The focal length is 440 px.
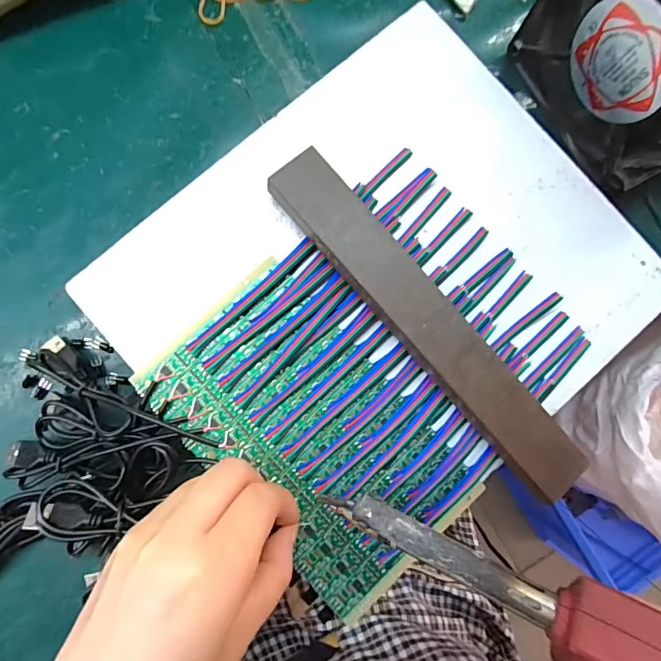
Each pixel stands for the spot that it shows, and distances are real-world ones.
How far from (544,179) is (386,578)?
9.01 inches

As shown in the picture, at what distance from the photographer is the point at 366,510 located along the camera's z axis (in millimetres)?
190

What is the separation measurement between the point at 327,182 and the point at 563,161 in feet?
0.449

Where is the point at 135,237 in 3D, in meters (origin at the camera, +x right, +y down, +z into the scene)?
(-0.104, -0.049, 0.230)

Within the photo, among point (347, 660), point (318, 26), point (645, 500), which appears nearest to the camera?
point (347, 660)

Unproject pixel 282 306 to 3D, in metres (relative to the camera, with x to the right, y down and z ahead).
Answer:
(-0.026, -0.013, 0.230)

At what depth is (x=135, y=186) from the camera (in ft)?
0.884

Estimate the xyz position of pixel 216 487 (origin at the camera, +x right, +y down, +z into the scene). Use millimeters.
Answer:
(-47, 65, 181)

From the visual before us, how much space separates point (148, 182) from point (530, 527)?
3.524 ft

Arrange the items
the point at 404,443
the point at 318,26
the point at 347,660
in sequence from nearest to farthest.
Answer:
the point at 404,443 → the point at 347,660 → the point at 318,26

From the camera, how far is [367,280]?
21.4 cm

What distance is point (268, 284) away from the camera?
230mm

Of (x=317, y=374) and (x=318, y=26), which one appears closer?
(x=317, y=374)

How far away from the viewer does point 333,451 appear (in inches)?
8.91

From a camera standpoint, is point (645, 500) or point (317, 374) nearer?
point (317, 374)

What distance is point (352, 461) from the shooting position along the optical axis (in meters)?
0.226

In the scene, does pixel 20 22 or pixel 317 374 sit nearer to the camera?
pixel 317 374

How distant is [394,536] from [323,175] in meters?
0.169

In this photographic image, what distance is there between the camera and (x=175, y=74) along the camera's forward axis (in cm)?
27.5

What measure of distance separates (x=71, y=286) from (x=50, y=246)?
0.058 metres

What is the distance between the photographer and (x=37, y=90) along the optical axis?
270 millimetres

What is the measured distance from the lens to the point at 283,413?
0.226 metres

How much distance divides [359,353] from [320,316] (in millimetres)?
28
